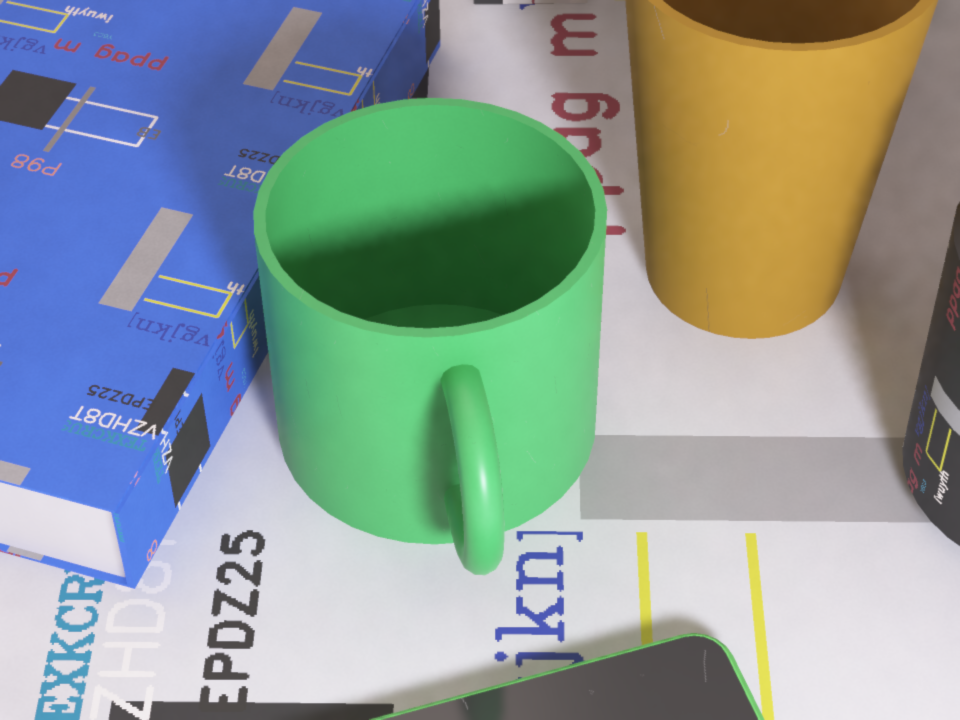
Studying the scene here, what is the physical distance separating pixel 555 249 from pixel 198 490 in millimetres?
118

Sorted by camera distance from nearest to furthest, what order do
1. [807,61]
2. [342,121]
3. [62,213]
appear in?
[807,61] < [342,121] < [62,213]

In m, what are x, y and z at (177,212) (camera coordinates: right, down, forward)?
(-0.087, -0.042, 0.571)

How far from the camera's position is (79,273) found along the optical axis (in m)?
0.554

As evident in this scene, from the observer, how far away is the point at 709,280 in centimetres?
56.3

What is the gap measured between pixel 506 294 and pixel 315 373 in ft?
0.314

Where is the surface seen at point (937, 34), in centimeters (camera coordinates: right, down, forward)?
(15.6, -11.1, 67.7)

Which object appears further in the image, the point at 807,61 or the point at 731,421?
the point at 731,421

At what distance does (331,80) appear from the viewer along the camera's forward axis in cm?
61.2

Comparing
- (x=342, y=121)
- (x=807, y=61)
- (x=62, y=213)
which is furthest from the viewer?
(x=62, y=213)

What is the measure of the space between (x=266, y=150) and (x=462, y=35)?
117 millimetres

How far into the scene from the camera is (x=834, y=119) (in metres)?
0.509

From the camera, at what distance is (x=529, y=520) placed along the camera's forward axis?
53.3 cm

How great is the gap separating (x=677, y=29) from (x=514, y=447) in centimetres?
11.3

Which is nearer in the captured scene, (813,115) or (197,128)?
(813,115)

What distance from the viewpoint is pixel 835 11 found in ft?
1.846

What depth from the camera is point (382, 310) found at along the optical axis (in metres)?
0.581

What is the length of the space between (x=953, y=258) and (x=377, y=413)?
0.145 m

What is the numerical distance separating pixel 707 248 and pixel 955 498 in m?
0.099

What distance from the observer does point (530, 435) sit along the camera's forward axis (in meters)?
0.508

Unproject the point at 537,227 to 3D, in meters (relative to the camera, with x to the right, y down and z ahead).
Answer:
(0.016, -0.036, 0.547)

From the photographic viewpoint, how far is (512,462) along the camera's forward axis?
511 millimetres

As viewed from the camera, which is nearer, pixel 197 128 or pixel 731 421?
pixel 731 421
